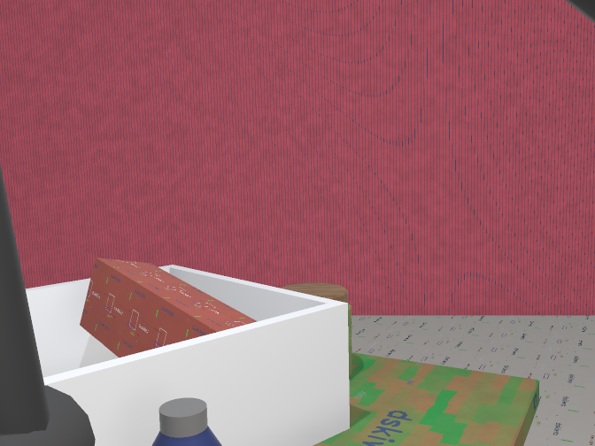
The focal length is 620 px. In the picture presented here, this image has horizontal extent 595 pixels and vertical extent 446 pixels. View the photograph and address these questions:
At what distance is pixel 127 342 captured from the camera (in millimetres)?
591

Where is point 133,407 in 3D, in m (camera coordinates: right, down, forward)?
(-0.113, 0.127, 0.421)

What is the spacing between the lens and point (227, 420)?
18.81 inches

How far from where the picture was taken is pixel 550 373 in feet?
8.40

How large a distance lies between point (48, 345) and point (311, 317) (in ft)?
1.04

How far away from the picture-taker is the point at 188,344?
1.482ft

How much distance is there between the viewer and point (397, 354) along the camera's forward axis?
283.6cm

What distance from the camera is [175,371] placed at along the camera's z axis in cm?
44.2

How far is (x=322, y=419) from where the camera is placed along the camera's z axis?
0.55m

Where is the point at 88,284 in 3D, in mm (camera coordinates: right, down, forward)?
(-238, 70, 693)

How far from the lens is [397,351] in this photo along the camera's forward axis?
2873 mm

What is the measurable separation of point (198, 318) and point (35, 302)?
0.770ft

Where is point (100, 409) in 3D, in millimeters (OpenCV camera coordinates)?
(-130, 123, 404)

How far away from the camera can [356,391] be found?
66.7cm
